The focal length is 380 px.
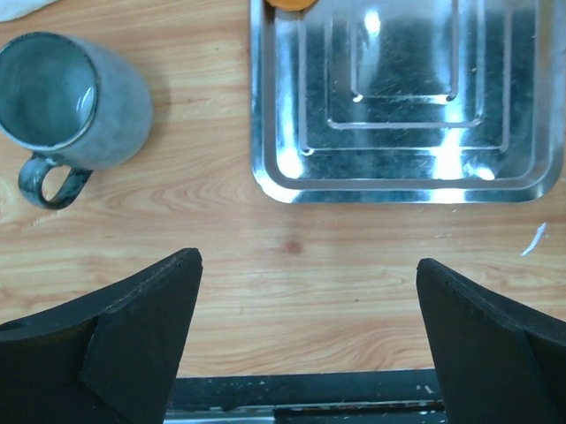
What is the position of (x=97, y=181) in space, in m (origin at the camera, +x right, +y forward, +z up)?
(-0.168, 0.358, 0.028)

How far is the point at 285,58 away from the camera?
332mm

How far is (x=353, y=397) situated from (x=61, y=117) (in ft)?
1.167

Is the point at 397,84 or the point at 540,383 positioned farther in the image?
the point at 397,84

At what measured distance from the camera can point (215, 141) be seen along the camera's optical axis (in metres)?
0.343

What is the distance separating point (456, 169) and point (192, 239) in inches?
9.46

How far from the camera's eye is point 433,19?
0.314 meters

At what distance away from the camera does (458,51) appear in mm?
313

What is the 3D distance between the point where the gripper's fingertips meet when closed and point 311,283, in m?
0.194

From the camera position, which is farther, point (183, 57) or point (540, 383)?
point (183, 57)

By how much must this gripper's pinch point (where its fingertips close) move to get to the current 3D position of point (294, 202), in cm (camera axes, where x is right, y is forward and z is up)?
(0.0, 17.9, 2.8)

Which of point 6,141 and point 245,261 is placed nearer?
point 245,261

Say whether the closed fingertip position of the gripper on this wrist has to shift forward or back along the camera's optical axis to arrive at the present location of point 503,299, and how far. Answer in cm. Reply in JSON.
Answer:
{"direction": "back", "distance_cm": 5.3}

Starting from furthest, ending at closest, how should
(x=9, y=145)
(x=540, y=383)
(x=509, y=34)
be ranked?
(x=9, y=145) → (x=509, y=34) → (x=540, y=383)

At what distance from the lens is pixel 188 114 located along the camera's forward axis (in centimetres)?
34.5

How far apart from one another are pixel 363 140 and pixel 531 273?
186 millimetres

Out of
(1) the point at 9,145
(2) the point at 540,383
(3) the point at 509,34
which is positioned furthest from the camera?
(1) the point at 9,145

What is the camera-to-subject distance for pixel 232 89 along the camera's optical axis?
1.113ft

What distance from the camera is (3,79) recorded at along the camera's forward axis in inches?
11.06

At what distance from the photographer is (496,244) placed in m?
0.316

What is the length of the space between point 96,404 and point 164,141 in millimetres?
294

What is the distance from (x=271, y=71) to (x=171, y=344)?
10.53 inches

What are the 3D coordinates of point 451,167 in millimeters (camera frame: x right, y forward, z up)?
(145, 318, 38)

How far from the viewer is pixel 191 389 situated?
1.198 ft

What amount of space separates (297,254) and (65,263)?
0.216m

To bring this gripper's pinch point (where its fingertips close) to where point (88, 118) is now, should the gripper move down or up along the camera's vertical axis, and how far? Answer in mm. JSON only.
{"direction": "up", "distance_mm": 83}

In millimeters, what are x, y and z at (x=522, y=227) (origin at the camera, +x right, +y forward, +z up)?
(206, 313, -13)
